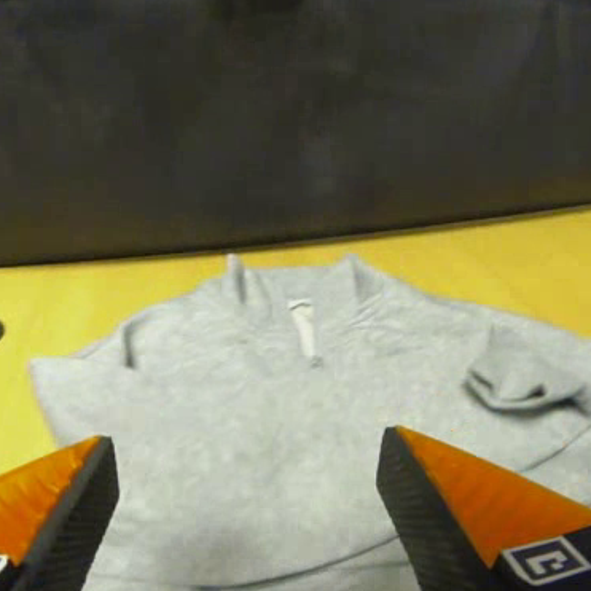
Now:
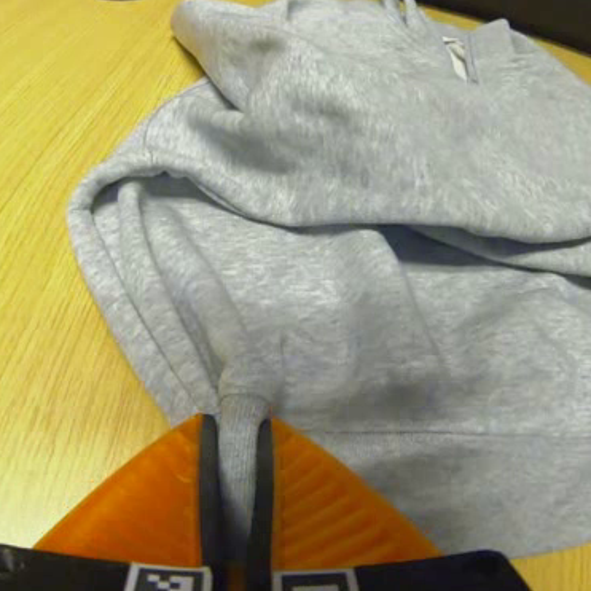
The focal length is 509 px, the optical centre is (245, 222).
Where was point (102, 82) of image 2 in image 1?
out of view
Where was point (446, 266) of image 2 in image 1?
out of view
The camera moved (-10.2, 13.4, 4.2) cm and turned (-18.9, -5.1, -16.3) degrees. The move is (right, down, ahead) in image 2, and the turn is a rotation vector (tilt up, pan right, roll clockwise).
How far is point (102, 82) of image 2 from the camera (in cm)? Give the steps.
Match in image 1: out of view, so can't triangulate
Depth by eye ≈ 28.3 cm
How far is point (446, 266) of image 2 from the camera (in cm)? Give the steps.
Match in image 1: out of view, so can't triangulate
Depth by eye ≈ 19.1 cm
